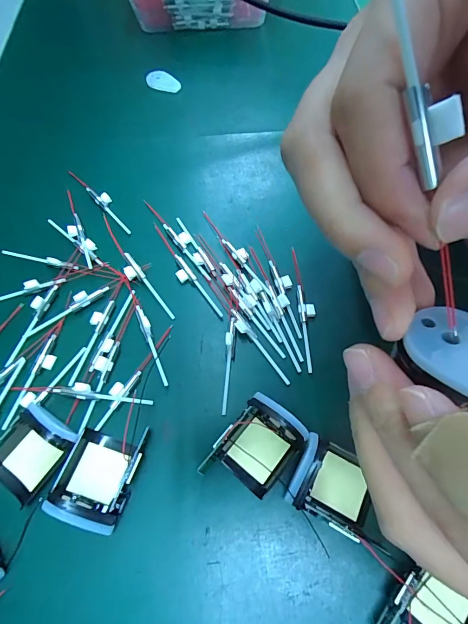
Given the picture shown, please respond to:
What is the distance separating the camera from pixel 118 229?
27.1cm

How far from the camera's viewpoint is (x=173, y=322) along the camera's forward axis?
235mm

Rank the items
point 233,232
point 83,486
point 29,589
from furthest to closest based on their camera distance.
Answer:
point 233,232 → point 83,486 → point 29,589

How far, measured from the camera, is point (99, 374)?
216mm

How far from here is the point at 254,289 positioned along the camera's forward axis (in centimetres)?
24.0

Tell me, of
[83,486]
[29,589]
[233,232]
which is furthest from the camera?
[233,232]

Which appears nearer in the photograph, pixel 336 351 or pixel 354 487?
pixel 354 487

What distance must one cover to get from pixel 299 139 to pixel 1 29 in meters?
0.65

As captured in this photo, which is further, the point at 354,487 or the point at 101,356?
the point at 101,356

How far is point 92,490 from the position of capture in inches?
8.84

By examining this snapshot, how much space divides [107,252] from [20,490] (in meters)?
0.16

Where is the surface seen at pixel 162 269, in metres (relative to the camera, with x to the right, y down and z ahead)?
(-0.050, -0.030, 0.252)

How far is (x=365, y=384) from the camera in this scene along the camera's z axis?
99 mm

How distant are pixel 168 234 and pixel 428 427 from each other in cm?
22.4

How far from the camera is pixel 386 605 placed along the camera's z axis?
0.543 feet

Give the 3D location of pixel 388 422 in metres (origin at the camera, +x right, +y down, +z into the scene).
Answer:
(0.040, 0.029, 0.093)

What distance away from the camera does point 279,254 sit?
25.8 cm

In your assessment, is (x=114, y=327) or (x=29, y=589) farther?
(x=114, y=327)

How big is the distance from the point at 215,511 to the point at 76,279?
0.17 m

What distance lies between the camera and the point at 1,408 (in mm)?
212

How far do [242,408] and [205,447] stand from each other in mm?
30

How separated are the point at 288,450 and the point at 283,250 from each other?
0.14m

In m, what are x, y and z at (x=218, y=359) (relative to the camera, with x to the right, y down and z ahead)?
(-0.010, 0.030, 0.224)
